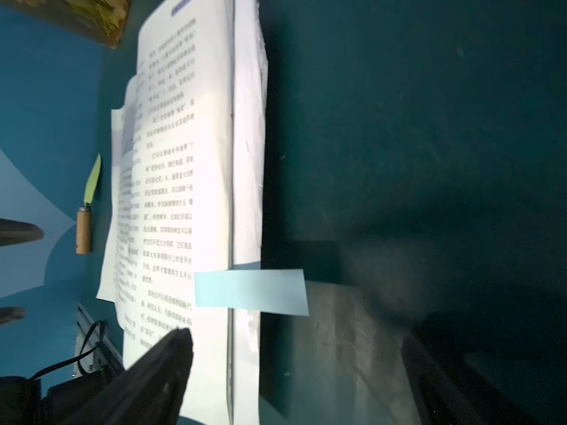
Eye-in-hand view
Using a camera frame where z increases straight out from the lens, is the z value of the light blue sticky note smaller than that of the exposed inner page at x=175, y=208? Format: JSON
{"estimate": "yes"}
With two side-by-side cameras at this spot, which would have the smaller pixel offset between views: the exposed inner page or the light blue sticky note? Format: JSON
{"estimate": "the exposed inner page"}
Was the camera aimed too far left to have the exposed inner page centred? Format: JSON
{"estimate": "no"}
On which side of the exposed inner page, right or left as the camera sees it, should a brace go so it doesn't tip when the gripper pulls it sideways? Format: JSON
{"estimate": "right"}
